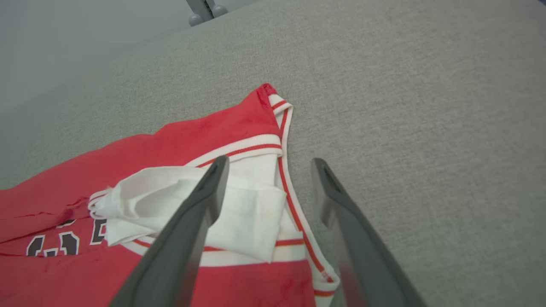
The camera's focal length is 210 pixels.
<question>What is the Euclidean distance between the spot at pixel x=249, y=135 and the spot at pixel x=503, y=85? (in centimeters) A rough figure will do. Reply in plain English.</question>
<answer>My estimate is 20 centimeters.</answer>
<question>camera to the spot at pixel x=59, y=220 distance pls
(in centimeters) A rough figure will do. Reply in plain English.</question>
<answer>It's roughly 19 centimeters from the lens.</answer>
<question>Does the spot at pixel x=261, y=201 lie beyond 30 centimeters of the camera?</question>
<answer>no</answer>
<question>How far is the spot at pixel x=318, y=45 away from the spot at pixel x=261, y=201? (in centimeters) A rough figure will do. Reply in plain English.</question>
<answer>They're about 17 centimeters apart.</answer>
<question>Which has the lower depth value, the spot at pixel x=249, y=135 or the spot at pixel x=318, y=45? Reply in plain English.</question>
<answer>Looks like the spot at pixel x=249, y=135.</answer>
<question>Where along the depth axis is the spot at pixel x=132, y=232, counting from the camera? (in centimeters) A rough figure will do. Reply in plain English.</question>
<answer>Maybe 15 centimeters.</answer>
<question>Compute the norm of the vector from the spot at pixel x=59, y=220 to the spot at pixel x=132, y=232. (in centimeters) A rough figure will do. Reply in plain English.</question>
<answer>Around 11 centimeters.</answer>
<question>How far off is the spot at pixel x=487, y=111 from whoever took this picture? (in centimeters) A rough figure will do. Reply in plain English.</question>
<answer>Its depth is about 15 centimeters.</answer>
